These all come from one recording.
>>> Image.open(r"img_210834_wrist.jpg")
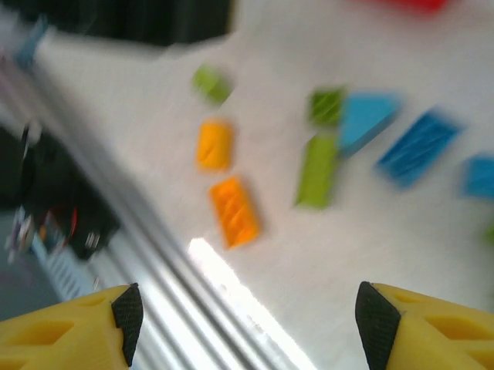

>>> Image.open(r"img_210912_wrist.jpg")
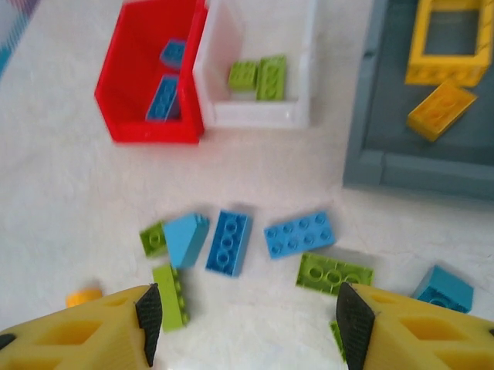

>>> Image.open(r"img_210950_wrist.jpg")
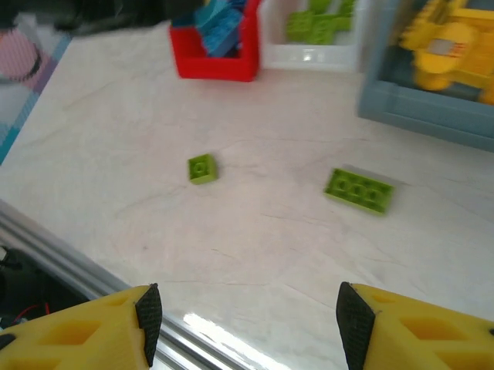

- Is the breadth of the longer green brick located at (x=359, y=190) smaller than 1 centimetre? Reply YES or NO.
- NO
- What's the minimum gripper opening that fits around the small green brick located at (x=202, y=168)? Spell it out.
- four centimetres
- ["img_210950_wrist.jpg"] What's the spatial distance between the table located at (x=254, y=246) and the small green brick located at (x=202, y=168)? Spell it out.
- twelve centimetres
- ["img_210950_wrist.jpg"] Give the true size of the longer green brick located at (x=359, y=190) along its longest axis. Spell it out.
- six centimetres
